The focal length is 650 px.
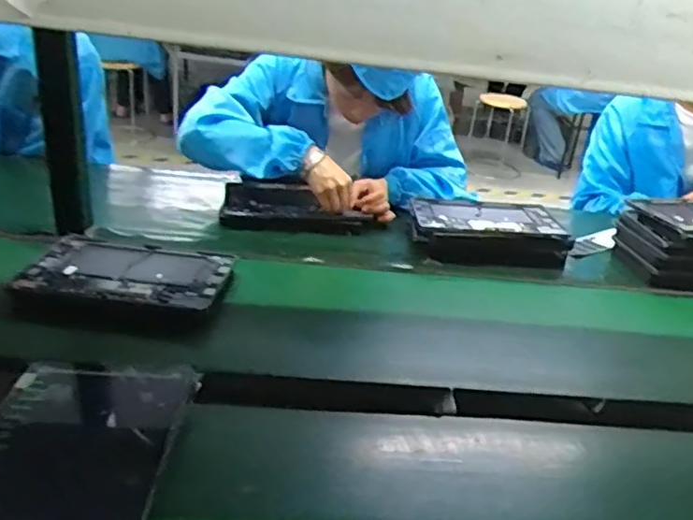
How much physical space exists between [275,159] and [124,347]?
0.401 m

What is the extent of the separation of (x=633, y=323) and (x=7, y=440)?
0.818 metres

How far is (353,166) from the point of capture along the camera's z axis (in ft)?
4.352

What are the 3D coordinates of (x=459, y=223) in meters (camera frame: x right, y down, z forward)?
(0.185, -0.061, 1.053)

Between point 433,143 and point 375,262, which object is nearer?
point 375,262

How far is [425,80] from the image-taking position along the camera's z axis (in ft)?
4.263

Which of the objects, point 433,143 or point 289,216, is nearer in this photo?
point 289,216

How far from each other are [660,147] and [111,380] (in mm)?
1258

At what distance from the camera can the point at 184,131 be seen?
107.1 centimetres

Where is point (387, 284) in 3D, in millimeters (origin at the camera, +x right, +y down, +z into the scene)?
(63, 38, 982)

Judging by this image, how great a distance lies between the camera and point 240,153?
1.082 m

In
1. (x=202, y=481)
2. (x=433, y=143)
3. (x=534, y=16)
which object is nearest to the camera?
(x=534, y=16)

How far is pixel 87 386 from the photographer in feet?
2.201

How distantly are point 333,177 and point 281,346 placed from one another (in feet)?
1.208

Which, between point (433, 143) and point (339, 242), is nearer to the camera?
point (339, 242)

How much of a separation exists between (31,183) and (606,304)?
1.112 m

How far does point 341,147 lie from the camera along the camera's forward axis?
1305mm

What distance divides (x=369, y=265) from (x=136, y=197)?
1.541 feet

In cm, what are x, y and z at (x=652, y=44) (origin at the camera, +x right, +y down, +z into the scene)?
(12.2, -8.6, 25.2)

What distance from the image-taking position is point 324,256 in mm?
1034

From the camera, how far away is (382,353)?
84.0 centimetres

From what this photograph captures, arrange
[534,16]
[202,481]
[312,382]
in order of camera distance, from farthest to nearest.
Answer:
[312,382]
[202,481]
[534,16]

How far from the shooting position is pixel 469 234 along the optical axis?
1042 millimetres
